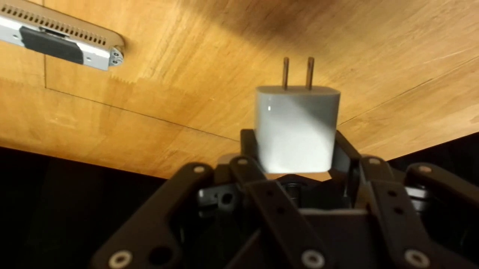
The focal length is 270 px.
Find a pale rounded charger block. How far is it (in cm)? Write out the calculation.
Pixel: (296, 110)
Endpoints: (255, 129), (335, 130)
Span in the image = √((335 − 255)² + (130 − 129)²) = 80 px
True span ≈ 4.2 cm
Depth = focal length × true span ÷ span in the image = 270 × 4.2 ÷ 80 = 14.2 cm
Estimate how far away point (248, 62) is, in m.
0.24
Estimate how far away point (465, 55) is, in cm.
22.7
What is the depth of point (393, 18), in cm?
19.8
